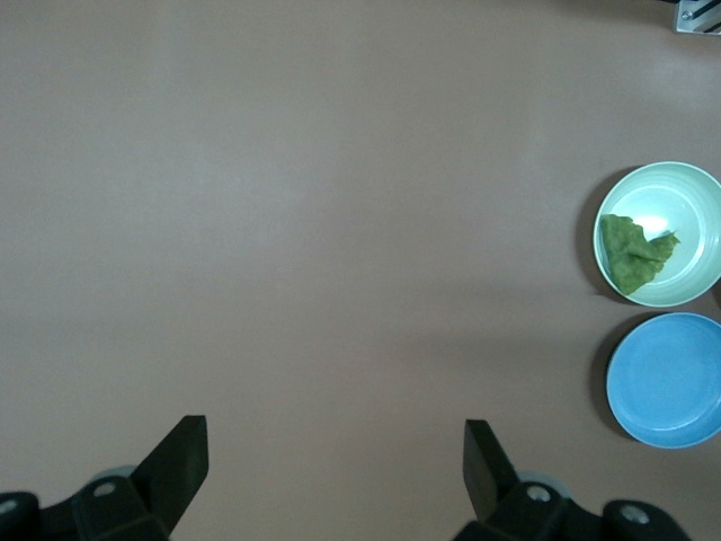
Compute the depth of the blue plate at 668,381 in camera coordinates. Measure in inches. 25.0 in
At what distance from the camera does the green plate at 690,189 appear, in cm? 60.7 cm
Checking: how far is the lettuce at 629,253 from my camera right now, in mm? 605 mm
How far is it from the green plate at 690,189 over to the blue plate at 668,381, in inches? 10.9 in
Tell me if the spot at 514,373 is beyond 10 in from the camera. Yes
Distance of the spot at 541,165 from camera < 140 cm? Yes
